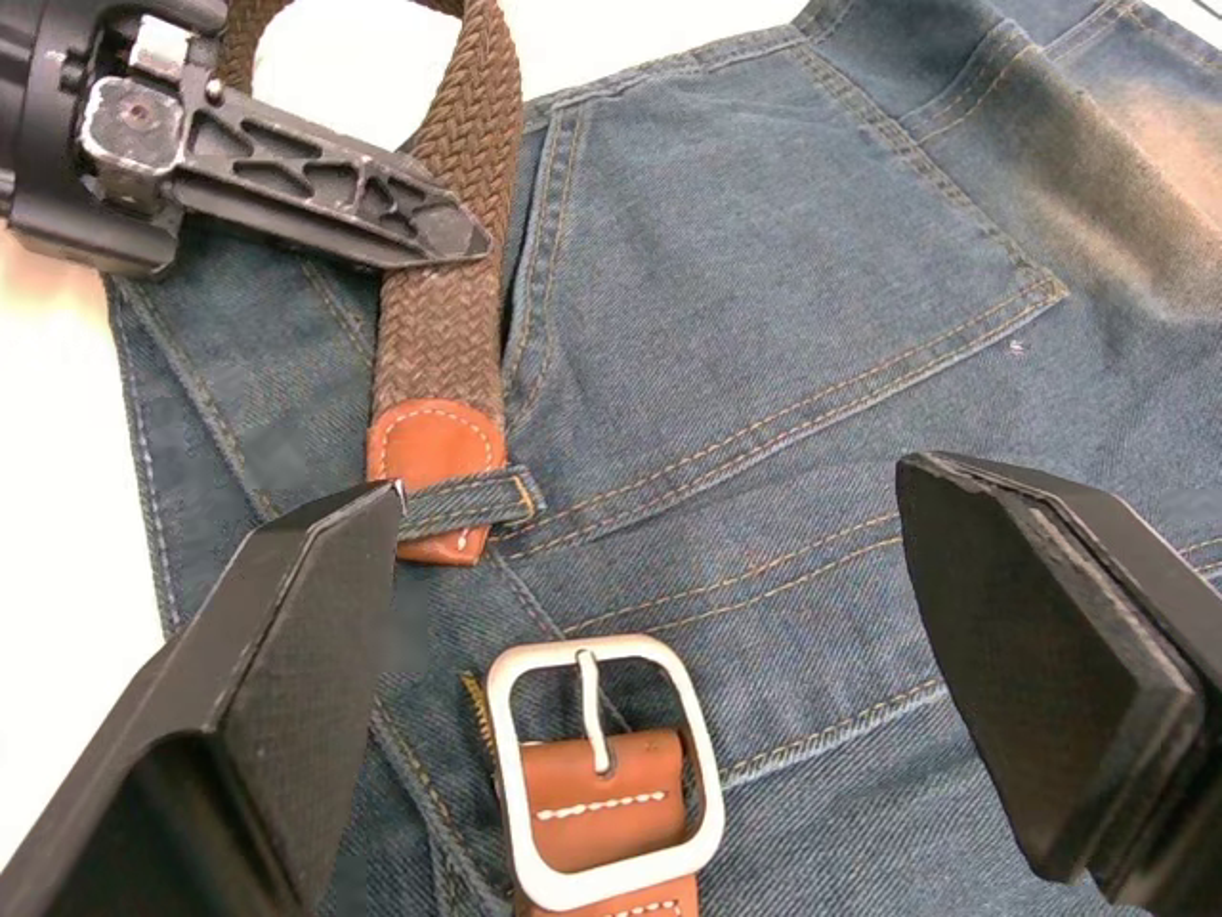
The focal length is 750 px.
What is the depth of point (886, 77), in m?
0.277
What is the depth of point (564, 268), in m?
0.222
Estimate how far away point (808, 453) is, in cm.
20.0
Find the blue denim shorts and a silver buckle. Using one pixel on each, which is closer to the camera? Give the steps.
Blue denim shorts: pixel (850, 237), depth ≈ 24.2 cm
Silver buckle: pixel (554, 889), depth ≈ 12.7 cm
Comparison: 12.7 < 24.2
Answer: silver buckle
